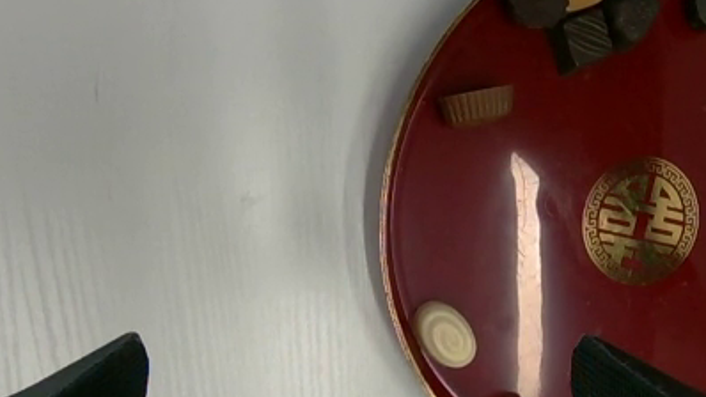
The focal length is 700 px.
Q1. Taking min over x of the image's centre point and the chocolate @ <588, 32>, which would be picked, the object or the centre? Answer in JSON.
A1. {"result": "the centre"}

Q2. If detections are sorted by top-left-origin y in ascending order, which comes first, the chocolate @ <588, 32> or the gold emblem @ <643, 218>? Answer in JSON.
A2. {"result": "the chocolate"}

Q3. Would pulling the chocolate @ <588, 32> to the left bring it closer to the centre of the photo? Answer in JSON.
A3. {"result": "yes"}

